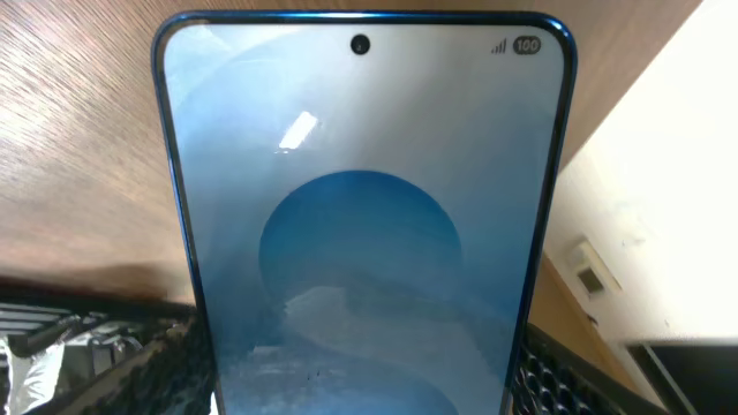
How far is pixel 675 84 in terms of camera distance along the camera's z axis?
0.461 meters

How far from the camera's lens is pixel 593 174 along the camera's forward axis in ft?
2.265

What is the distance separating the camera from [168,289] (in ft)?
1.606

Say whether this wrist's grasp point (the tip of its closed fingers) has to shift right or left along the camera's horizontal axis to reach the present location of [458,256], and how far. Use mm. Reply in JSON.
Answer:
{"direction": "right", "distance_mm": 20}

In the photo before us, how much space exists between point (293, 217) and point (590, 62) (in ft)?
1.515

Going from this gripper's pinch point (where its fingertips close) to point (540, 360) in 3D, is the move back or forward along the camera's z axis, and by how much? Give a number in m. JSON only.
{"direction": "back", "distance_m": 0.018}

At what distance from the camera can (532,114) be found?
7.0 cm

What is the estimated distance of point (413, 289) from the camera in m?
0.084

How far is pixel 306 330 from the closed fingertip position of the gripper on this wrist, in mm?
17

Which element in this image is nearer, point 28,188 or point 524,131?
point 524,131

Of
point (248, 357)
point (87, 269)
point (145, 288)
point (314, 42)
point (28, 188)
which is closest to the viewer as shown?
point (314, 42)

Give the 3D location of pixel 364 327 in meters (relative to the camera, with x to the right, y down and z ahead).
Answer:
(-0.001, 0.028, 0.087)

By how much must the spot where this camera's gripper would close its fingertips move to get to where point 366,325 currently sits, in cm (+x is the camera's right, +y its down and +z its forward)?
(0.0, -0.6, -0.8)

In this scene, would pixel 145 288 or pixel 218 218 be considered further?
pixel 145 288

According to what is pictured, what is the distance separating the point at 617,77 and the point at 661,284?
1.273ft

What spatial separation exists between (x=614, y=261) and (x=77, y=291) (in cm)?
87.8

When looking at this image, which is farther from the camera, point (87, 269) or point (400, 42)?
point (87, 269)

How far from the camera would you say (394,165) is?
0.074m

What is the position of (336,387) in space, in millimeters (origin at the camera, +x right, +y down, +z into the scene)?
(-8, 45, 93)

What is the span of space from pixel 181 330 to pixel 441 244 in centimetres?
6.1

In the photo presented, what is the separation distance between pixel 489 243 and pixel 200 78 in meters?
0.066

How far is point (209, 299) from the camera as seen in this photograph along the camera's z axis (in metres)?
0.085

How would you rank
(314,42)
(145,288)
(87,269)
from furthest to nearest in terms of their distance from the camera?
(145,288)
(87,269)
(314,42)

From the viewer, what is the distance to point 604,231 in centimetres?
73.2

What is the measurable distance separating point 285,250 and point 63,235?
327 millimetres

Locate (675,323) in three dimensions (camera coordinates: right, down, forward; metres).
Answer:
(0.538, 0.203, 0.652)

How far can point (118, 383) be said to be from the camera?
0.064 meters
